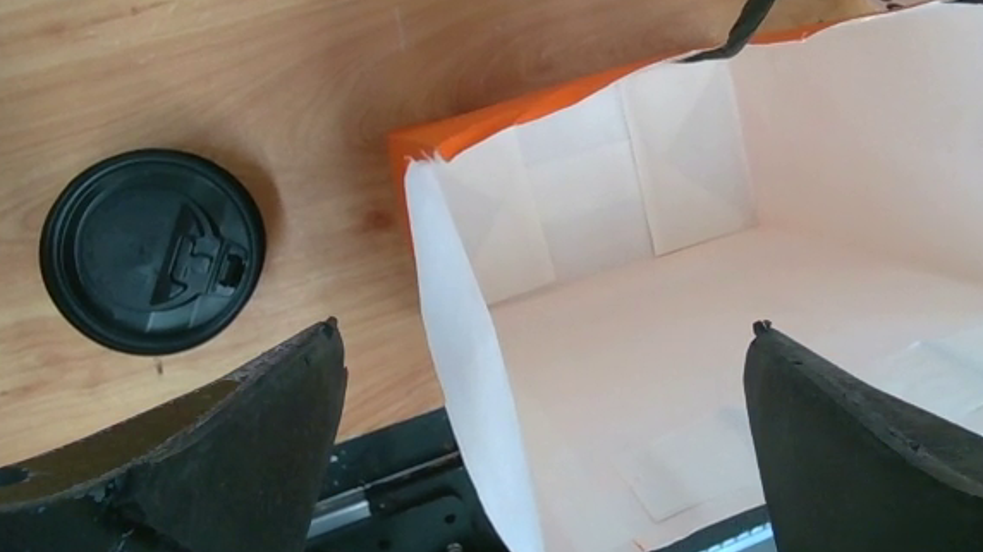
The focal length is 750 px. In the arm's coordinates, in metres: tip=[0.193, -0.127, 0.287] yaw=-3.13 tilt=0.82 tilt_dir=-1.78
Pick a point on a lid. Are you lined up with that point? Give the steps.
Lid: pixel (155, 229)
Spot straight below the gripper: (427, 230)
Error right in the picture ≈ -0.129 m
Error up in the picture ≈ 0.004 m
Picture right, in the arm's axes = (cos(yaw), sin(yaw)) = (cos(-3.13), sin(-3.13)) = (-1.000, -0.012)
Picture up, in the arm's axes = (-sin(yaw), cos(yaw)) = (0.012, -1.000)
Move = error right × picture right + error up × picture up = -0.129 × (-1.000, -0.012) + 0.004 × (0.012, -1.000) = (0.129, -0.002) m
Target = tip + move = (0.193, -0.127) + (0.129, -0.002) = (0.322, -0.129) m
Distance to move = √(0.129² + (-0.002)²) = 0.129 m
Lined up (within 0.02 m)? 0.129 ≥ 0.02, so no
